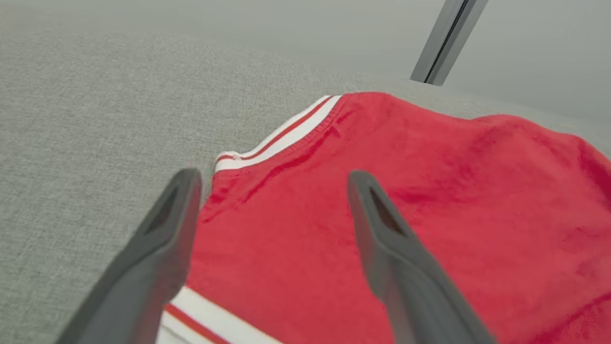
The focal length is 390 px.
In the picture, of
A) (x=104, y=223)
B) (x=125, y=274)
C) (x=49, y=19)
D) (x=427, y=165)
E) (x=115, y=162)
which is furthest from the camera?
(x=49, y=19)

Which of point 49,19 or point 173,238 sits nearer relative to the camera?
point 173,238

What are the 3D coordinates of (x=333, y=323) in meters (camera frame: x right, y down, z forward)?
(0.011, 0.063, 0.166)

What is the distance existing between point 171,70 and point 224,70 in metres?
0.04

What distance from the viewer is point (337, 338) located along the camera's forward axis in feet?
0.53

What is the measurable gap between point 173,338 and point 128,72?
21.0 cm

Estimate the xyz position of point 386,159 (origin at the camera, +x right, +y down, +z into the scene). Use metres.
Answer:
(0.048, -0.007, 0.235)

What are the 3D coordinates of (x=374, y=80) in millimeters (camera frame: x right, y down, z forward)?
(67, -90, 385)

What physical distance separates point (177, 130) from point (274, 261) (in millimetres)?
114

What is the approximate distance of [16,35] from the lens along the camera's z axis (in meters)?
0.30

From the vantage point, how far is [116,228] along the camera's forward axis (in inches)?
7.11

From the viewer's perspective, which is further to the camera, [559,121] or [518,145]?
[559,121]

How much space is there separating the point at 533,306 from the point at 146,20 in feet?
2.27

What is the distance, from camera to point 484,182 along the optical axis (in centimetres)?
23.6

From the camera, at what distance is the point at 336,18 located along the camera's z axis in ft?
2.13

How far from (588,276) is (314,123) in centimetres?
16.7

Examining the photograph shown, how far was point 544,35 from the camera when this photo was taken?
660 mm

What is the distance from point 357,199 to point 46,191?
0.547 ft

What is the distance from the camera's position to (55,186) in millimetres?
190

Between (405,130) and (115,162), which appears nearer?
(115,162)

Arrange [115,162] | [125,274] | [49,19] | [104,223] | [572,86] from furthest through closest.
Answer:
[572,86], [49,19], [115,162], [104,223], [125,274]

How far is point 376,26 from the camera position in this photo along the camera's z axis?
65.6cm

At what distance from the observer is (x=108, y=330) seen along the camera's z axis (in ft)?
0.20
